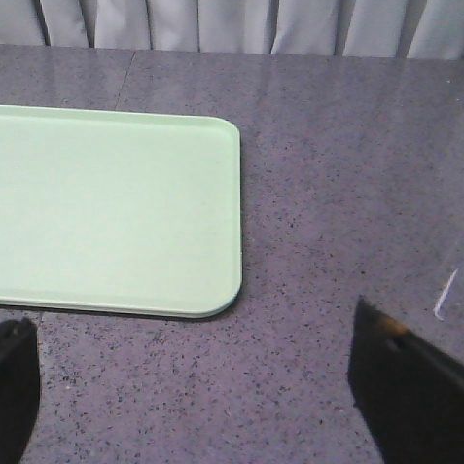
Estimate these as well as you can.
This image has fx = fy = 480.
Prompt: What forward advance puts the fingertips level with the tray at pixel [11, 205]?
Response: 29.8 centimeters

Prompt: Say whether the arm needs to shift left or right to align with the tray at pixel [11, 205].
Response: left

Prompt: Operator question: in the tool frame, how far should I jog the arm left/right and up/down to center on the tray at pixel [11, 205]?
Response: left 15.4 centimeters, down 6.5 centimeters

